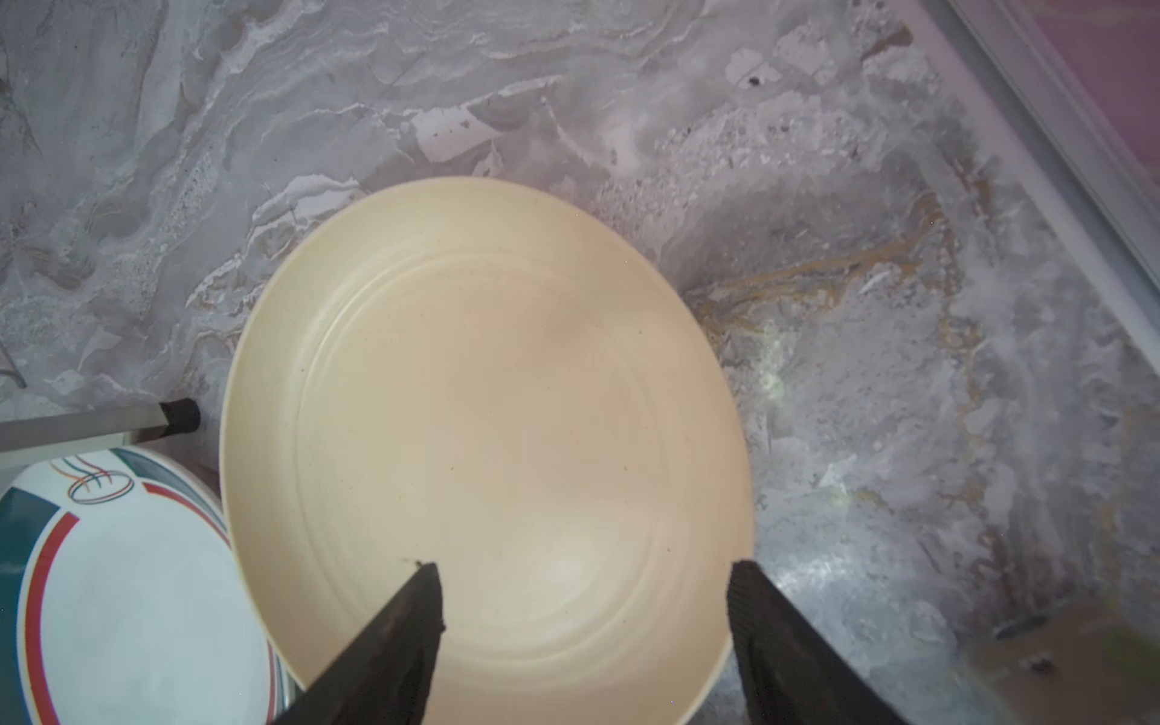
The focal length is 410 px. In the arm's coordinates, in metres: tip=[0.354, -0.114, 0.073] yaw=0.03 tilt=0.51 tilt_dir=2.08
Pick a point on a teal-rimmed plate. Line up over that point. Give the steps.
Teal-rimmed plate: pixel (125, 596)
Spot straight below the gripper: (618, 494)
Error right in the picture ≈ -0.272 m
Error up in the picture ≈ -0.074 m
Picture right, in the arm's axes = (cos(yaw), sin(yaw)) = (cos(0.03), sin(0.03)) = (1.000, 0.030)
Picture up, in the arm's axes = (-sin(yaw), cos(yaw)) = (-0.030, 1.000)
Move = error right × picture right + error up × picture up = -0.272 × (1.000, 0.030) + (-0.074) × (-0.030, 1.000) = (-0.270, -0.082) m
Goal = tip + move = (0.354, -0.114) + (-0.270, -0.082) = (0.084, -0.196) m
Length of the move = √((-0.270)² + (-0.082)²) = 0.282 m
Already lined up (within 0.02 m)? 0.282 ≥ 0.02, so no
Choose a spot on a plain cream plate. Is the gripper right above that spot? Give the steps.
Plain cream plate: pixel (488, 388)
Spot straight below the gripper: (618, 494)
Error right in the picture ≈ -0.053 m
Error up in the picture ≈ 0.037 m
Picture right, in the arm's axes = (cos(yaw), sin(yaw)) = (cos(0.03), sin(0.03)) = (1.000, 0.030)
Picture up, in the arm's axes = (-sin(yaw), cos(yaw)) = (-0.030, 1.000)
Move = error right × picture right + error up × picture up = -0.053 × (1.000, 0.030) + 0.037 × (-0.030, 1.000) = (-0.054, 0.035) m
Goal = tip + move = (0.354, -0.114) + (-0.054, 0.035) = (0.300, -0.079) m
Length of the move = √((-0.054)² + 0.035²) = 0.064 m
Lined up (within 0.02 m)? 0.064 ≥ 0.02, so no
